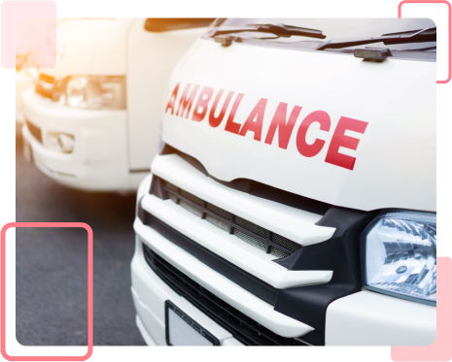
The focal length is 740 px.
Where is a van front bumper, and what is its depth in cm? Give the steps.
Pixel: (338, 325)
Edge pixels: (134, 281), (434, 331)
Apparent size = sqrt((434 - 134)^2 + (331 - 281)^2) = 304 px
True size: about 99.2 cm
Depth = focal length * true size / apparent size = 740 * 99.2 / 304 = 241.5 cm
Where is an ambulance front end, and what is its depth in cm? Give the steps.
Pixel: (295, 187)
Edge pixels: (230, 345), (367, 18)
Apparent size = sqrt((367 - 230)^2 + (345 - 18)^2) = 355 px
True size: about 125.4 cm
Depth = focal length * true size / apparent size = 740 * 125.4 / 355 = 261.4 cm
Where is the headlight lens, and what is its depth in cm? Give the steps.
Pixel: (401, 255)
Edge pixels: (394, 212), (408, 298)
Apparent size = sqrt((408 - 394)^2 + (298 - 212)^2) = 87 px
True size: about 28.7 cm
Depth = focal length * true size / apparent size = 740 * 28.7 / 87 = 244.1 cm
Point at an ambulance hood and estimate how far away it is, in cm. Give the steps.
Pixel: (308, 122)
Edge pixels: (168, 95), (434, 148)
Apparent size = sqrt((434 - 168)^2 + (148 - 95)^2) = 271 px
True size: about 94.5 cm
Depth = focal length * true size / apparent size = 740 * 94.5 / 271 = 258.0 cm
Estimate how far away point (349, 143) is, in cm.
243.5
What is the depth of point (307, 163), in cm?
253.6
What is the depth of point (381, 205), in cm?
239.7
